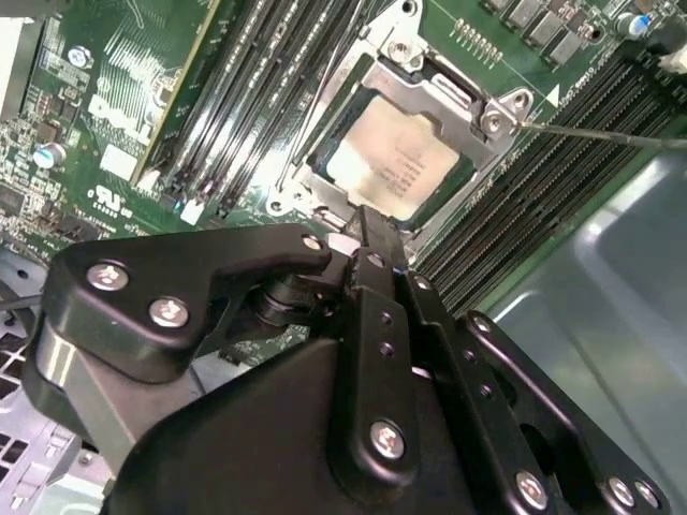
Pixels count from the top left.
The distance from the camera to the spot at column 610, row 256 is 17.8 cm.
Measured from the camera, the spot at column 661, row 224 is 16.6 cm away.
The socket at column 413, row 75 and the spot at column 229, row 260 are 11.2 cm apart.
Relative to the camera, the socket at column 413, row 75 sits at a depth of 16.1 cm.
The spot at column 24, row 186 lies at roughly 18.9 cm from the camera.
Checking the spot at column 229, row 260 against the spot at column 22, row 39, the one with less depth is the spot at column 229, row 260.
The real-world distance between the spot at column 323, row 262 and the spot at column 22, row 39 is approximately 14.2 cm.
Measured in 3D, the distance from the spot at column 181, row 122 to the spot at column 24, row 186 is 8.8 cm.
